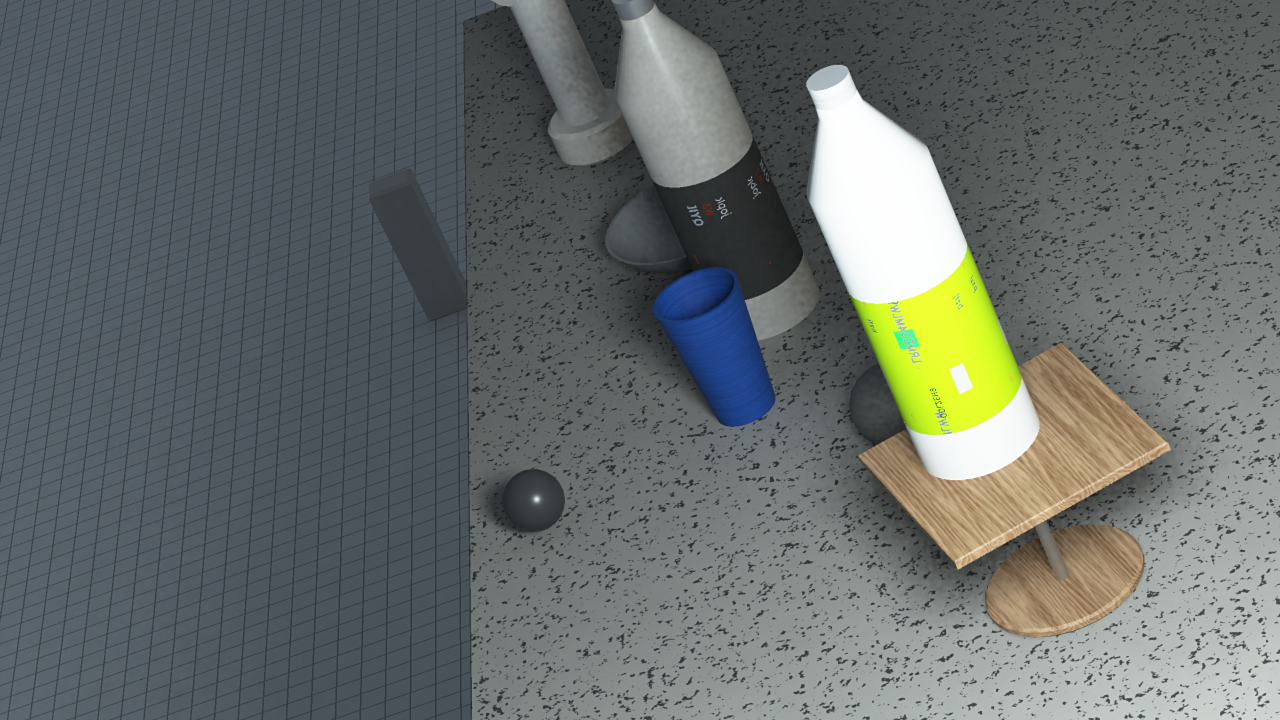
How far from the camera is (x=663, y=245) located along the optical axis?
3.75 m

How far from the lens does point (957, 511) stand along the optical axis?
3041 mm

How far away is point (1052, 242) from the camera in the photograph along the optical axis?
3.52m

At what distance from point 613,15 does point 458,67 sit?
206.3 centimetres

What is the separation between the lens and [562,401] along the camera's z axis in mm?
3608

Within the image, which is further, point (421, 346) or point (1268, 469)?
point (421, 346)

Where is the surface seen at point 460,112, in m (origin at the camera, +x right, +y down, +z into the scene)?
(-0.247, -0.340, 6.075)

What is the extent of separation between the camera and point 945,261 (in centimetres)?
298.7

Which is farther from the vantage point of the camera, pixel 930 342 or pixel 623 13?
pixel 623 13

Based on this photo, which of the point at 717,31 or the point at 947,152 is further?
the point at 717,31

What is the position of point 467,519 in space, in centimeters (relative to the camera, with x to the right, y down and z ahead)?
(-20.3, 18.8, 521.2)

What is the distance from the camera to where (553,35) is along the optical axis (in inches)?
152.08

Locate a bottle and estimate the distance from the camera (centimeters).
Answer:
(709, 166), 348.3 centimeters

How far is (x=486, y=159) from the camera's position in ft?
13.13

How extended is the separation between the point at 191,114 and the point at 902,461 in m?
3.41

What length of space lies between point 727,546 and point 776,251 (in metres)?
0.30

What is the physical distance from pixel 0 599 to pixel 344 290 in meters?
0.64

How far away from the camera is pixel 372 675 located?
16.462ft
